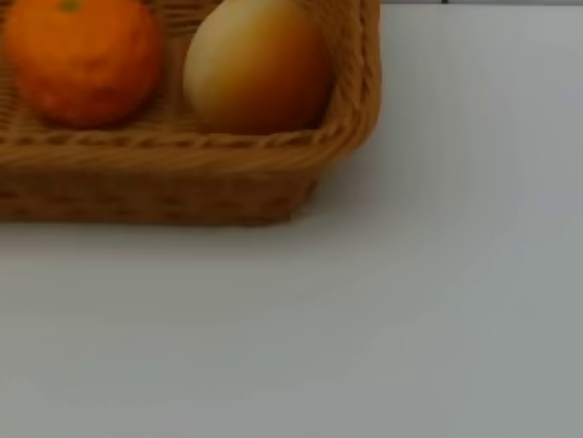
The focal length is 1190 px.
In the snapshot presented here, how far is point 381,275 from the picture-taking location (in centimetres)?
53.7

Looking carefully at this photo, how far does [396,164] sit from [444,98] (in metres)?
0.061

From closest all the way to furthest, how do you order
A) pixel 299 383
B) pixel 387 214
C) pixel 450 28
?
pixel 299 383 → pixel 387 214 → pixel 450 28

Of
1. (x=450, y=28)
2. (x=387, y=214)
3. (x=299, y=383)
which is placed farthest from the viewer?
(x=450, y=28)

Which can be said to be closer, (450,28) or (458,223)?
(458,223)

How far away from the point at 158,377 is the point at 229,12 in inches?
6.54

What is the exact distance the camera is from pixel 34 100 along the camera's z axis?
58.1 cm

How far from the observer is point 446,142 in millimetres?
609

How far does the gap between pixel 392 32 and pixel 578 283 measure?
0.212 m

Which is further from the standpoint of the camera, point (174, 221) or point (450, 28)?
point (450, 28)

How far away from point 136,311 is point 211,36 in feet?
0.413

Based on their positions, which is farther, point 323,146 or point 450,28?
point 450,28

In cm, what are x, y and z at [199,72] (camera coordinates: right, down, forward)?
(-4.1, -6.5, 54.1)

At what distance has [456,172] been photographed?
59.1cm

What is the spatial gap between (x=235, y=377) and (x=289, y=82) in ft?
0.450

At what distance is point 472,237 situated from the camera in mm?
555

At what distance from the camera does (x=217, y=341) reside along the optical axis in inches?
19.97

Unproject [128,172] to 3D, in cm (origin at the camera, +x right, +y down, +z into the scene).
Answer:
(-6.8, -1.9, 50.3)

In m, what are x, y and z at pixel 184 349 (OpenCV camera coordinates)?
(-0.045, 0.055, 0.504)

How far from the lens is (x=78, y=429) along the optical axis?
47.2cm

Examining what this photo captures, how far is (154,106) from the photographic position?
0.611 meters

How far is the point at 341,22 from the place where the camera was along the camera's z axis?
23.51 inches

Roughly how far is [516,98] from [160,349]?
24.7 centimetres
